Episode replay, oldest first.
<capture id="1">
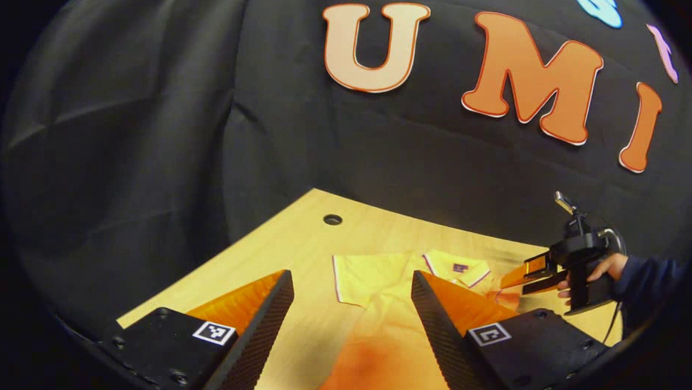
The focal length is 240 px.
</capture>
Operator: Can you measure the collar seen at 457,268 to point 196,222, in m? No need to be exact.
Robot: 0.85 m
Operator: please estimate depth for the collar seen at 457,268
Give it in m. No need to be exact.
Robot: 0.52 m
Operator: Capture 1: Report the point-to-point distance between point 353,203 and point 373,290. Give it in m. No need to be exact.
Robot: 0.41 m
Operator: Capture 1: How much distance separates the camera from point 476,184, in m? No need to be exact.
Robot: 0.61 m
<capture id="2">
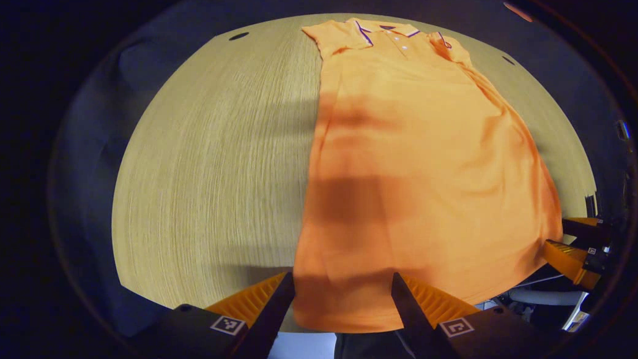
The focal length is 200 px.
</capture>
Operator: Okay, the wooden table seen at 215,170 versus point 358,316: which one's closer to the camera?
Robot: point 358,316
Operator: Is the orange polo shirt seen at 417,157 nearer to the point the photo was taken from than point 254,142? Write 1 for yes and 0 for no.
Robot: 1
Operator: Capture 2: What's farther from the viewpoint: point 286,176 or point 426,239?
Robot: point 286,176
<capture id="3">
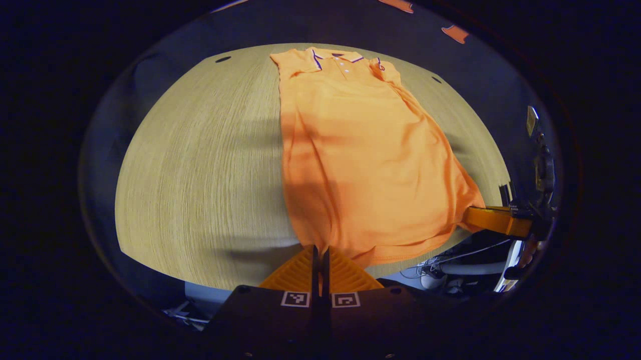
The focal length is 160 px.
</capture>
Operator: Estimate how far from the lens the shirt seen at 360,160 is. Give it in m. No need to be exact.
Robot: 0.18 m
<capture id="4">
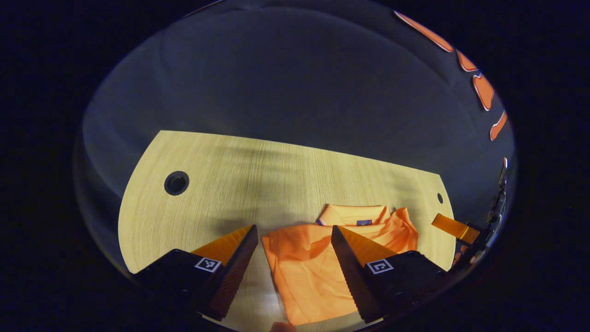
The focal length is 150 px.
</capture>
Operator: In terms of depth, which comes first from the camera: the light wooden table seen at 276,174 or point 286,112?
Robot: point 286,112
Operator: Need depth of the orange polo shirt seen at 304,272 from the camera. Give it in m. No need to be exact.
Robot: 0.17 m
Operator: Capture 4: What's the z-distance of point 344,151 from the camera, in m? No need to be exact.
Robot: 0.36 m
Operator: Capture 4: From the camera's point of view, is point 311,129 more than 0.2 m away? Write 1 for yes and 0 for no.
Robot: 1
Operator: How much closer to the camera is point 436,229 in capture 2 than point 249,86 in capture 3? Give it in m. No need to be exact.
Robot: 0.09 m
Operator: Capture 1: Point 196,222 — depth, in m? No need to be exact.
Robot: 0.74 m
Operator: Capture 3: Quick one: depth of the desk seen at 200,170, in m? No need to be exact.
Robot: 0.16 m
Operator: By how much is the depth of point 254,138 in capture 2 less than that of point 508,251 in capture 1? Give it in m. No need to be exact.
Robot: 0.40 m
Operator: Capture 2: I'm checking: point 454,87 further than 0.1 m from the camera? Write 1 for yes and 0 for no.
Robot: 1
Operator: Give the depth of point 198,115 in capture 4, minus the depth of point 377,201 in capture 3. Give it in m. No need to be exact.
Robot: 0.08 m
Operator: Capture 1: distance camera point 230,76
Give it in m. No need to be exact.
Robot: 0.68 m
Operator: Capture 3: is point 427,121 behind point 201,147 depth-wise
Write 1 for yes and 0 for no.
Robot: 1
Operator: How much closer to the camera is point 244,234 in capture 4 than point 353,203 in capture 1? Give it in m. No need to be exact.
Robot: 0.69 m
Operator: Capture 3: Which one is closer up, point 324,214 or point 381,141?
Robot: point 324,214
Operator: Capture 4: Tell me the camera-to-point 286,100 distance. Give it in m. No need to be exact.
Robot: 0.22 m
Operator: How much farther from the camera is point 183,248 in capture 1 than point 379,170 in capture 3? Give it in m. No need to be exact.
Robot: 0.52 m
